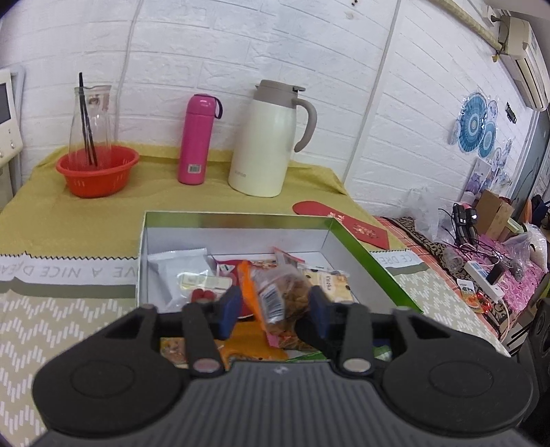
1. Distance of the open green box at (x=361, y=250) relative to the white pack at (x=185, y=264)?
229 mm.
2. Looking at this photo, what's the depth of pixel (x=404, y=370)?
54 mm.
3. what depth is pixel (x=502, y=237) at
1186 mm.
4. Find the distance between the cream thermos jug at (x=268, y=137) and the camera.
515 mm.
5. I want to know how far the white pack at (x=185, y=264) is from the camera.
274 mm.
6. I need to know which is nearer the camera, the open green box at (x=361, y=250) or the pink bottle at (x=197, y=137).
The open green box.
